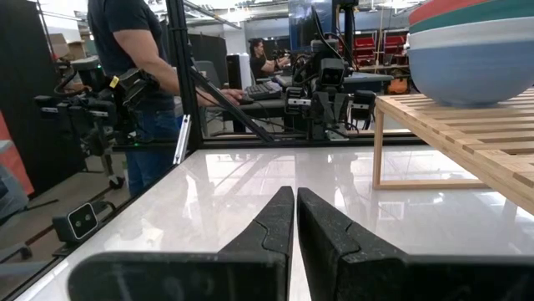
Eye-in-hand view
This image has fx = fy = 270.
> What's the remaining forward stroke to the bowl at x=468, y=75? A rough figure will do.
22 centimeters
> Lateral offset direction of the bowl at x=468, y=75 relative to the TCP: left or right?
right
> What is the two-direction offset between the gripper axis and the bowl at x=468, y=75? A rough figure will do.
right: 22 centimeters, up: 3 centimeters
